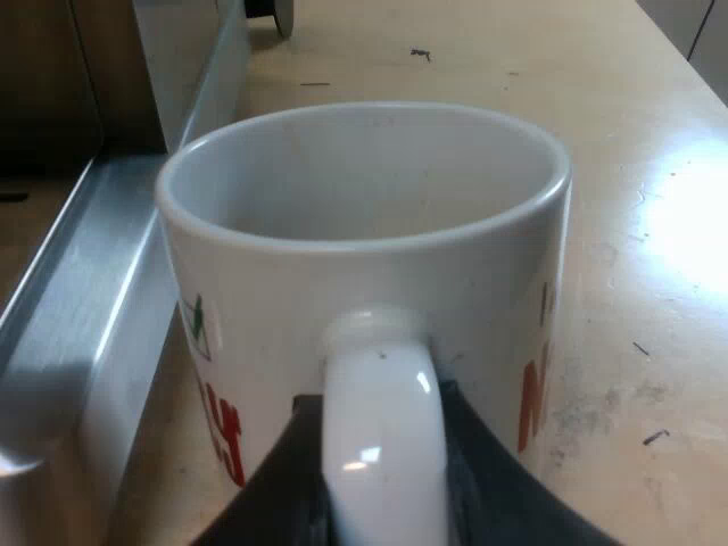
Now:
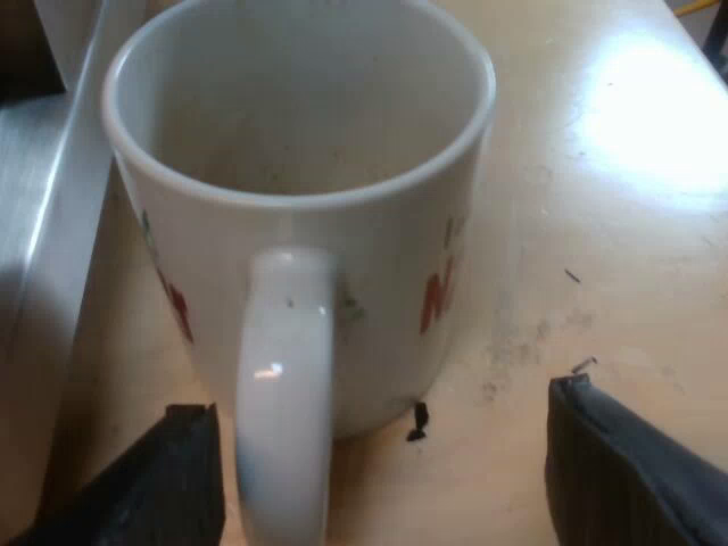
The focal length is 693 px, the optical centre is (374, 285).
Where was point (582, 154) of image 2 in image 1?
[647, 235]
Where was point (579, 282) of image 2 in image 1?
[648, 355]
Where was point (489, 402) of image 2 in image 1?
[556, 467]
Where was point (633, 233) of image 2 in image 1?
[702, 311]
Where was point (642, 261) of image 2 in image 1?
[713, 338]
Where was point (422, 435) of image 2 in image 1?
hidden
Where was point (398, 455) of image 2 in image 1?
hidden
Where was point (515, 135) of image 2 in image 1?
[579, 217]
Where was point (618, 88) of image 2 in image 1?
[681, 178]
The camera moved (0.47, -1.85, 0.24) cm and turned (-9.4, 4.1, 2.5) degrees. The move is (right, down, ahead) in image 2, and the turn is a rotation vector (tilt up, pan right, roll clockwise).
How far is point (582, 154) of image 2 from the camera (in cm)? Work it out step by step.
Same point in image 1: (647, 235)
Lens distortion: small
Corrected for the turn = (647, 235) rotated by (9.4, -4.1, -2.5) degrees = (593, 110)
Parallax in y = 110 - 154 = -44 px
Pixels from centre = 110 - 285 = -175 px
Depth = (focal length * move down - pixels from centre * move ahead) / parallax = (693 * (-1.85) - (-175) * 0.24) / (-44) = (-1282.05 - (-42)) / (-44) = -1240.05 / (-44) = 28.2 cm
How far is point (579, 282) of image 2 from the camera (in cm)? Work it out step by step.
Same point in image 1: (648, 355)
Lens distortion: small
Corrected for the turn = (648, 355) rotated by (9.4, -4.1, -2.5) degrees = (592, 230)
Parallax in y = 230 - 282 = -52 px
Pixels from centre = 230 - 285 = -55 px
Depth = (focal length * move down - pixels from centre * move ahead) / parallax = (693 * (-1.85) - (-55) * 0.24) / (-52) = (-1282.05 - (-13.2)) / (-52) = -1268.85 / (-52) = 24.4 cm
